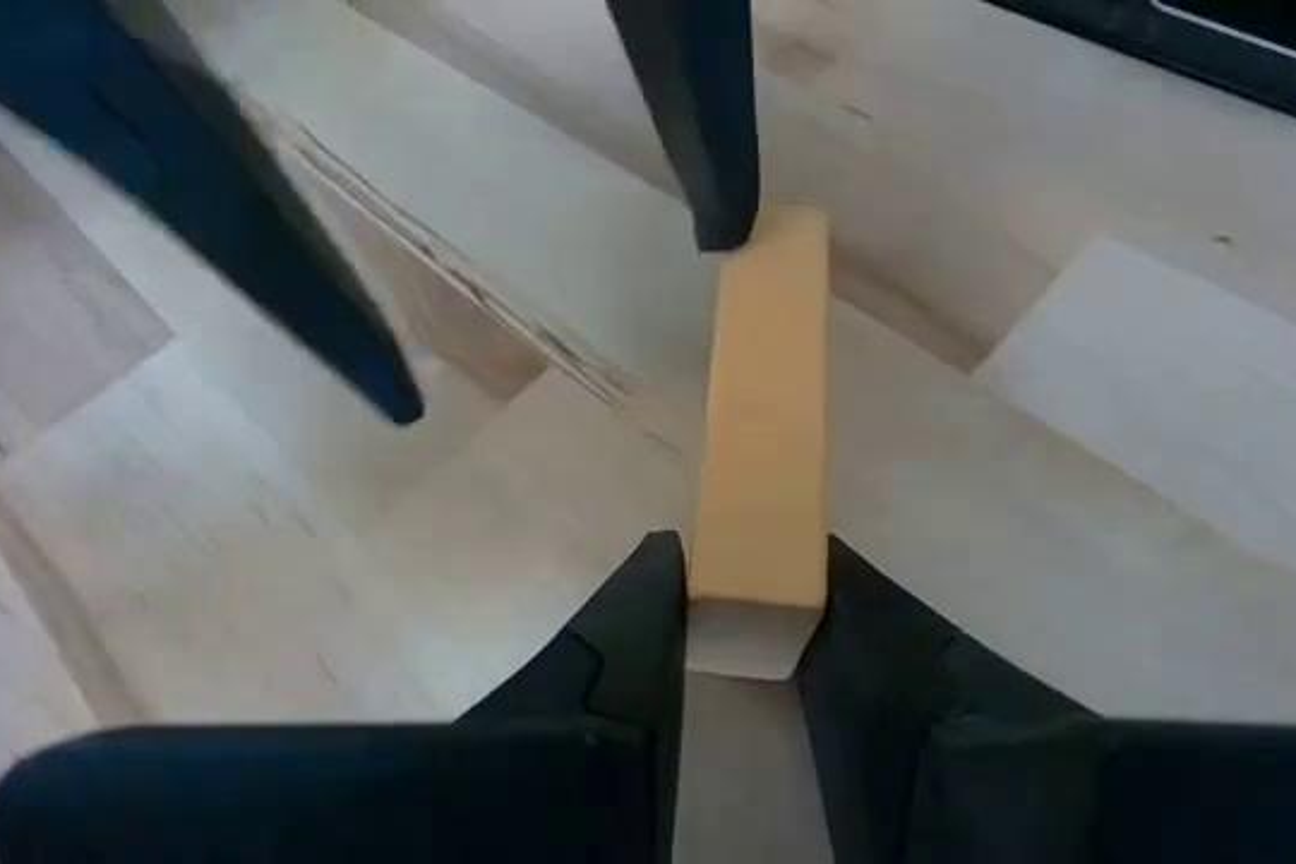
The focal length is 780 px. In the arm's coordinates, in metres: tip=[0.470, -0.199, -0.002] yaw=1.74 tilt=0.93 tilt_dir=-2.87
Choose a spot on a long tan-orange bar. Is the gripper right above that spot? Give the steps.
Long tan-orange bar: at (764, 411)
Where the gripper would land: (739, 574)
Offset right in the picture ≈ 0.005 m
Offset up in the picture ≈ 0.012 m
Picture right, in the arm's axes = (cos(yaw), sin(yaw)) = (cos(1.74), sin(1.74)) = (-0.168, 0.986)
Picture up, in the arm's axes = (-sin(yaw), cos(yaw)) = (-0.986, -0.168)
Move = offset right × picture right + offset up × picture up = 0.005 × (-0.168, 0.986) + 0.012 × (-0.986, -0.168) = (-0.013, 0.003) m
Target = tip + move = (0.470, -0.199) + (-0.013, 0.003) = (0.457, -0.196) m
Length of the move = √((-0.013)² + 0.003²) = 0.013 m
Lined up (within 0.02 m)? 0.013 < 0.02, so yes
